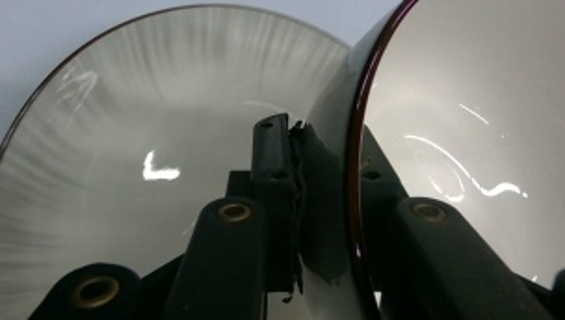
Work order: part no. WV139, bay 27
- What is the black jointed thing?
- A gripper
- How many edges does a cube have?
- 12
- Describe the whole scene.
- Two glossy, pale dishes with thin dark brown rims fill much of the view, one on the left and one on the right. A black gripper with brass-coloured round fittings reaches up from the bottom, its jaws near the rim of the right dish. The background at the top is a plain pale blue-grey.
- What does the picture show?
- A black gripper with its jaws close around the rim of a shiny pale dish, with another pale dish on the left.
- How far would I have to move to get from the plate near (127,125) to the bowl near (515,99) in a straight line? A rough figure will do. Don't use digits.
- Sixteen centimetres.
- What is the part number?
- WV139
